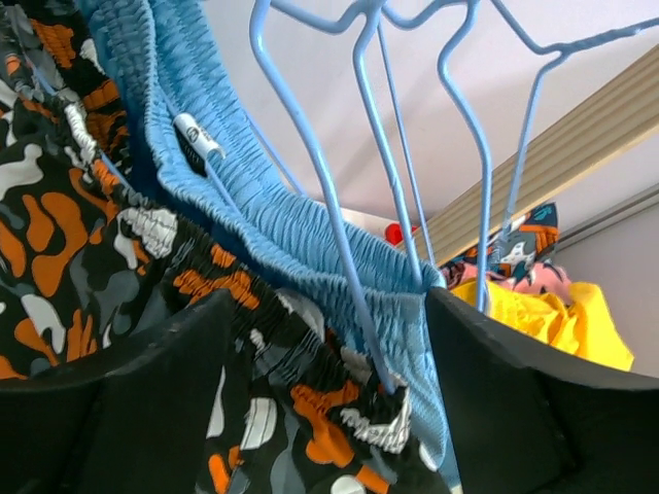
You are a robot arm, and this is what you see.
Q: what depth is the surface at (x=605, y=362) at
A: 62.0 cm.
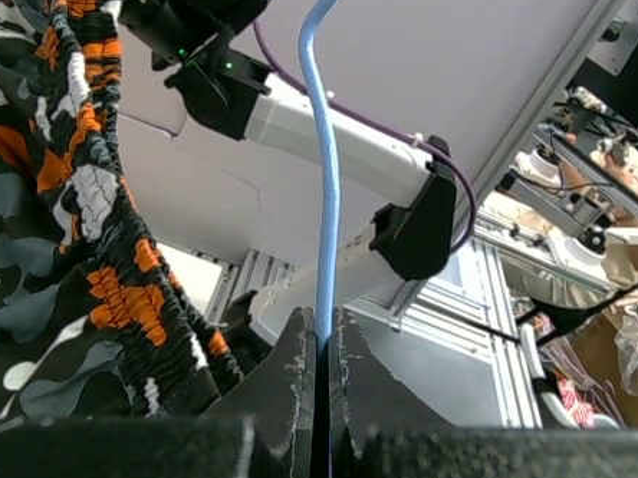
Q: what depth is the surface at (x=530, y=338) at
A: 117.0 cm.
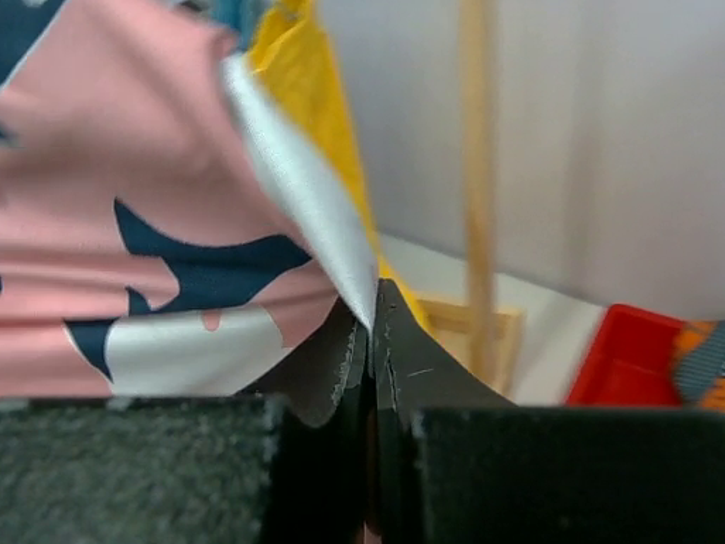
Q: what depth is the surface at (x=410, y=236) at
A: 86.8 cm.
